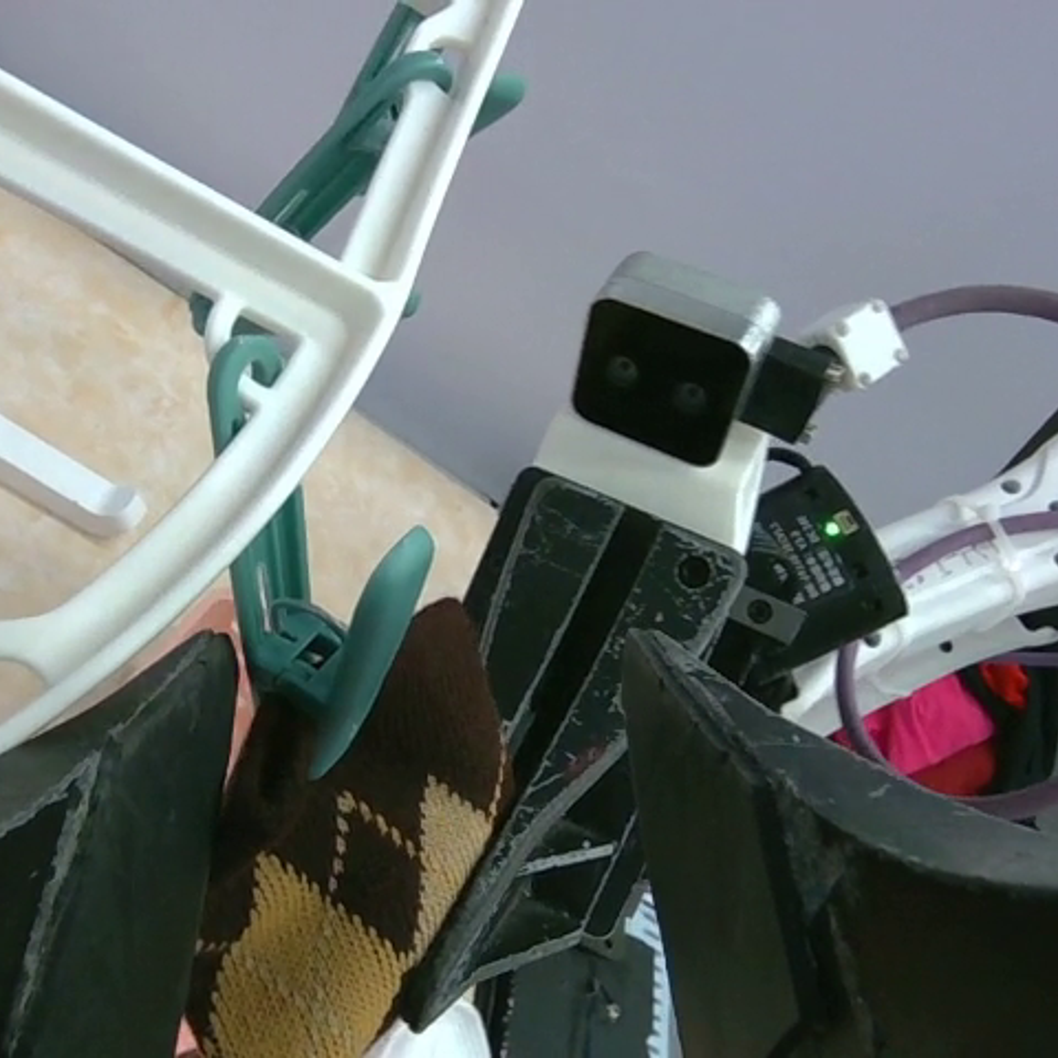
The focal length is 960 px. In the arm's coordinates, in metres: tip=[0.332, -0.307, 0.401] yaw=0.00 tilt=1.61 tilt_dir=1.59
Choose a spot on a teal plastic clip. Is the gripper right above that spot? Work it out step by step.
Teal plastic clip: at (316, 662)
Spot straight below the gripper: (363, 712)
Offset right in the image ≈ -0.012 m
Offset up in the image ≈ 0.004 m
Image right, in the arm's axes = (cos(yaw), sin(yaw)) = (cos(0.00), sin(0.00)) = (1.000, 0.000)
Image up, in the arm's axes = (-sin(yaw), cos(yaw)) = (0.000, 1.000)
Move = offset right × image right + offset up × image up = -0.012 × (1.000, 0.000) + 0.004 × (0.000, 1.000) = (-0.012, 0.004) m
Target = tip + move = (0.332, -0.307) + (-0.012, 0.004) = (0.320, -0.303) m
Length of the move = √((-0.012)² + 0.004²) = 0.013 m
Lined up (within 0.02 m)? 0.013 < 0.02, so yes
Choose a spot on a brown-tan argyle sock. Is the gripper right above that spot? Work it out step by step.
Brown-tan argyle sock: at (349, 849)
Spot straight below the gripper: (363, 712)
Offset right in the image ≈ 0.007 m
Offset up in the image ≈ -0.016 m
Image right, in the arm's axes = (cos(yaw), sin(yaw)) = (cos(0.00), sin(0.00)) = (1.000, 0.000)
Image up, in the arm's axes = (-sin(yaw), cos(yaw)) = (0.000, 1.000)
Move = offset right × image right + offset up × image up = 0.007 × (1.000, 0.000) + (-0.016) × (0.000, 1.000) = (0.007, -0.016) m
Target = tip + move = (0.332, -0.307) + (0.007, -0.016) = (0.339, -0.323) m
Length of the move = √(0.007² + (-0.016)²) = 0.017 m
Lined up (within 0.02 m)? 0.017 < 0.02, so yes
